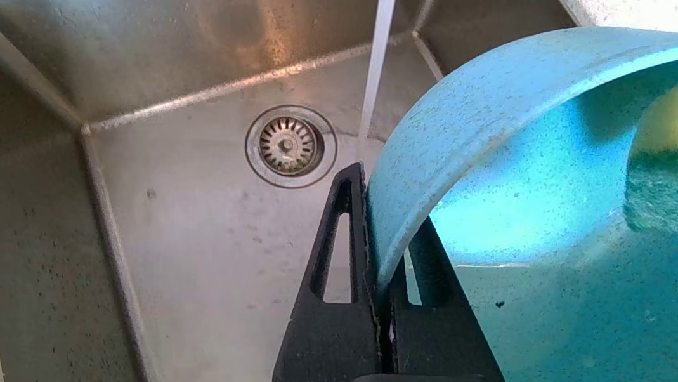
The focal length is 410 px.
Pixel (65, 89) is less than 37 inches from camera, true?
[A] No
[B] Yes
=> B
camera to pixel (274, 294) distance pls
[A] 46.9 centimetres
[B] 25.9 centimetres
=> A
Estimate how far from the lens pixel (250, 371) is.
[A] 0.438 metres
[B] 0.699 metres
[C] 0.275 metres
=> A
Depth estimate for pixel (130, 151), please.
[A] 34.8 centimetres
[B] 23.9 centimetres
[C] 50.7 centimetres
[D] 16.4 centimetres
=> C
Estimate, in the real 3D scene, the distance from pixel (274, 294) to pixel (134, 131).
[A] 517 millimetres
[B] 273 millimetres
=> B
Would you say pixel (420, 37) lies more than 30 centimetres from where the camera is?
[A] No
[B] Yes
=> B
